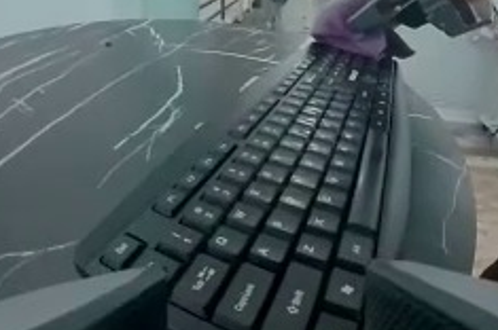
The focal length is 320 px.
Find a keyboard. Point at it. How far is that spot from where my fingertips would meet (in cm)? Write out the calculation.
Where the fingertips would meet: pixel (293, 265), depth ≈ 11.0 cm
Keyboard: pixel (263, 223), depth ≈ 15.8 cm
Ahead = object depth - fingertip depth = 15.8 - 11.0 = 4.8 cm
Right of the fingertips ≈ -1.2 cm
Down from the fingertips ≈ 0.0 cm
Distance = √(ahead² + right² + down²) = √(4.8² + (-1.2)² + 0.0²) = 4.9 cm
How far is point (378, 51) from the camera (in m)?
0.43
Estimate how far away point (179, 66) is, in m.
0.41
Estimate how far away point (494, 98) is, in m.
1.68
